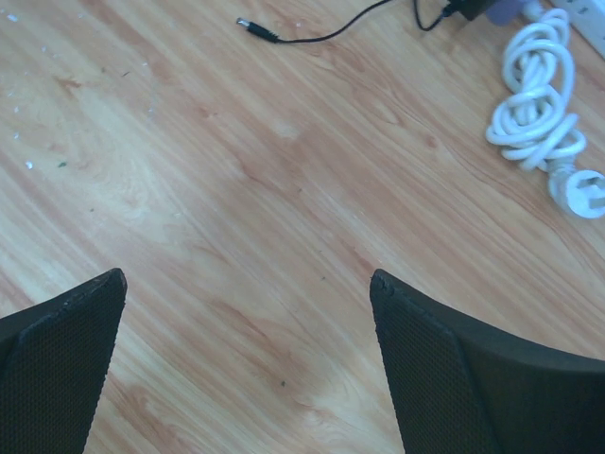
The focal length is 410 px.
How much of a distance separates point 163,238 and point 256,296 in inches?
3.26

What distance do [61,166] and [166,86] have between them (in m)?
0.10

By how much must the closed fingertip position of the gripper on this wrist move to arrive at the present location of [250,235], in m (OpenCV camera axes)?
(-0.020, -0.012, 0.160)

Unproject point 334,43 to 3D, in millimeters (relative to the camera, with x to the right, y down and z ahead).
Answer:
(25, -152, 339)

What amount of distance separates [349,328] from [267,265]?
0.253 ft

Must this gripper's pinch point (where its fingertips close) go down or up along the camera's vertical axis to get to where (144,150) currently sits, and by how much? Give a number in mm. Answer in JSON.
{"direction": "up", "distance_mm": 78}

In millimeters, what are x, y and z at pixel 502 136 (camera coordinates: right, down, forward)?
(149, -68, 319)

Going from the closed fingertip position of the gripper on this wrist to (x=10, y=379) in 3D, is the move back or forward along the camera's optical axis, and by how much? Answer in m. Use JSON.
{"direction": "back", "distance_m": 0.072}

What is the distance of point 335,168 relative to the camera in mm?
324

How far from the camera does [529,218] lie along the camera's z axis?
1.112 feet

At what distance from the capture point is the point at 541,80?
0.31 m

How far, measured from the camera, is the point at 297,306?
30.5cm

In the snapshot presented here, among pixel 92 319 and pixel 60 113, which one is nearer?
pixel 92 319

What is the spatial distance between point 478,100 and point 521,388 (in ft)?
1.08

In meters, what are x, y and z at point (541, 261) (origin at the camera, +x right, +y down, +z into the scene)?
(0.185, 0.027, 0.335)

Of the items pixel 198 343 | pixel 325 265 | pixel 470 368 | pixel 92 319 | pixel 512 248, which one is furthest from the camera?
pixel 512 248

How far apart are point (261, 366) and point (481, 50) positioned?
314mm

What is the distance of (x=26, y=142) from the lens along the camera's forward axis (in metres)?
0.29

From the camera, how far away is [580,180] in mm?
306

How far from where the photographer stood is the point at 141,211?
0.981ft

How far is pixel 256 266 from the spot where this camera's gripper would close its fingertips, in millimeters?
158

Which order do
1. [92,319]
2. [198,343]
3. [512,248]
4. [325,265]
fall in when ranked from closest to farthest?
[92,319] < [198,343] < [325,265] < [512,248]

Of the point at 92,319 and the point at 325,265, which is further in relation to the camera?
the point at 325,265

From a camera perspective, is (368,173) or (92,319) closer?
(92,319)

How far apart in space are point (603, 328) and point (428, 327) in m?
0.31

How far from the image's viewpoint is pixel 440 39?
35.1cm

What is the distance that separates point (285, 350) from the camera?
29.9 centimetres
